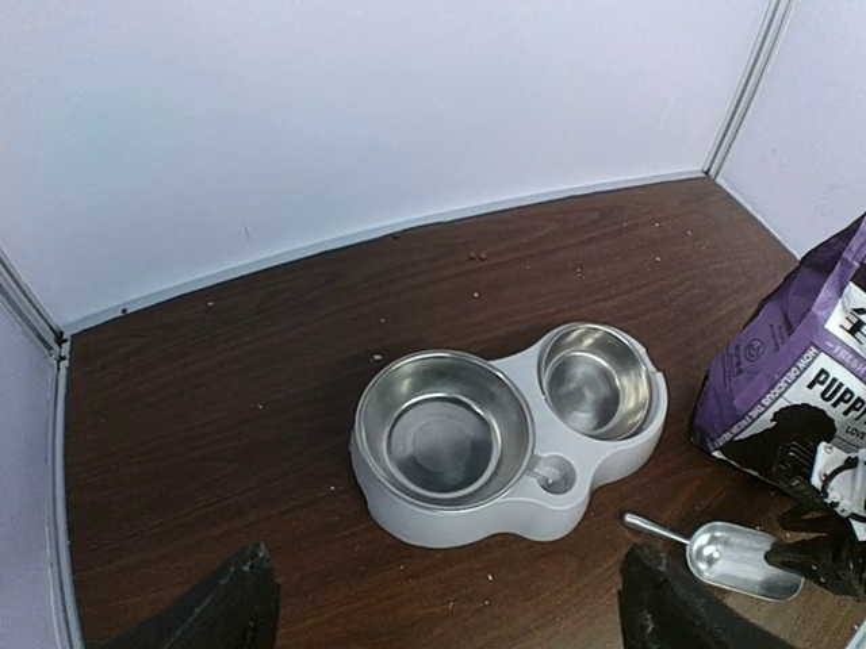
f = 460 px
Q: gripper to the metal scoop at <725, 550>: go left or go right?
A: right
Q: Robot self-check: advance 0.24 meters in gripper direction; still short of the metal scoop at <725, 550>? Return a boolean.
A: False
